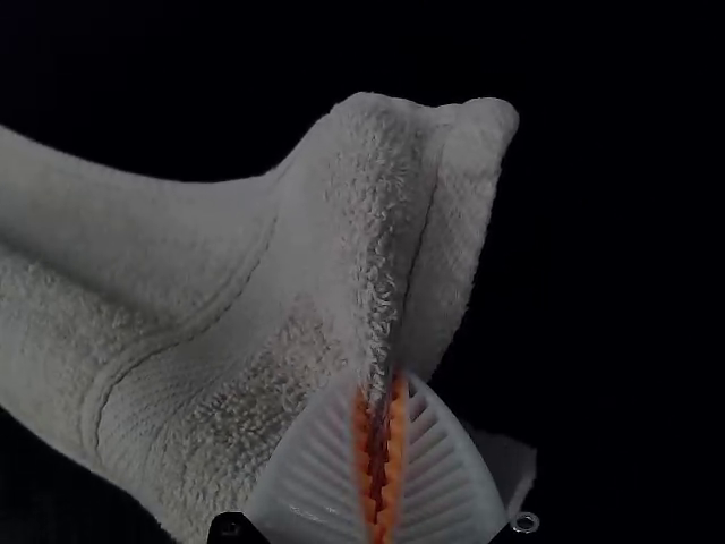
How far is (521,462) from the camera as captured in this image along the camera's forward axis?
0.546 ft
